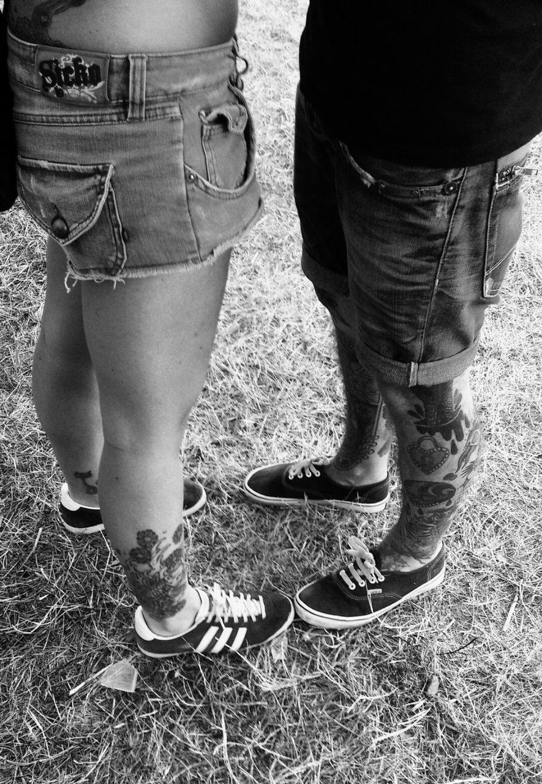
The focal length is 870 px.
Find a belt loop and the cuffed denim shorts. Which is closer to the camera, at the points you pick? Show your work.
Belt loop: at (137, 86), depth: about 83.0 cm
Cuffed denim shorts: at (405, 250), depth: about 97.5 cm
Comparison: 83.0 < 97.5
Closer to the camera: belt loop
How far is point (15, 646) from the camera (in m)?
1.341
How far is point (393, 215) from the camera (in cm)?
96.2
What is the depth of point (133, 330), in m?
0.924
